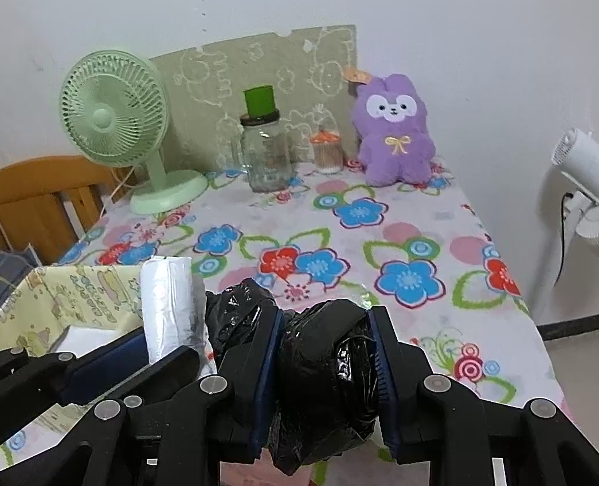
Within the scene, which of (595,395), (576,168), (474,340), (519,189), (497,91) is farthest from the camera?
(595,395)

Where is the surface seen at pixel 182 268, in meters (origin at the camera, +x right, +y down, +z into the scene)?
(-0.055, 0.012, 0.161)

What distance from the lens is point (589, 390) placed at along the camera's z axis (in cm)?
80.2

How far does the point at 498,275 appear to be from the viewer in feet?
1.208

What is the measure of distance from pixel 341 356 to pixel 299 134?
67.9 centimetres

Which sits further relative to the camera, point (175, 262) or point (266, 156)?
point (266, 156)

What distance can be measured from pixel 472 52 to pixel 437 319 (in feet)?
1.822

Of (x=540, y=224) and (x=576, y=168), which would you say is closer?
(x=576, y=168)

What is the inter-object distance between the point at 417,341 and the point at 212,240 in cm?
33.6

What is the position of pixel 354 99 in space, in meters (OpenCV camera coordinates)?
(0.108, -0.289, 0.663)

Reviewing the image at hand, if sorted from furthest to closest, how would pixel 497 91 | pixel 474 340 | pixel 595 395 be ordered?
pixel 595 395
pixel 497 91
pixel 474 340

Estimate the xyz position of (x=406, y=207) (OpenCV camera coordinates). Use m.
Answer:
(0.166, -0.055, 0.529)

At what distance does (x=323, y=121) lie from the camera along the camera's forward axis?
698 millimetres

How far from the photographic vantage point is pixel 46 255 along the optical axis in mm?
967

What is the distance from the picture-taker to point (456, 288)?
36.5 cm

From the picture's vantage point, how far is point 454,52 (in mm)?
578

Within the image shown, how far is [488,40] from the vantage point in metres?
0.549

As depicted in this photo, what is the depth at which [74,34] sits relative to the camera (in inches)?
24.03

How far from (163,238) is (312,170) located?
1.046ft

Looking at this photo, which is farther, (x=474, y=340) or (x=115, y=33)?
(x=115, y=33)

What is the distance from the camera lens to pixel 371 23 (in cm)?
57.2

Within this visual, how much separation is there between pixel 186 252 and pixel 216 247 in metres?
0.048

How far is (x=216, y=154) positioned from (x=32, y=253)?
2.488 feet
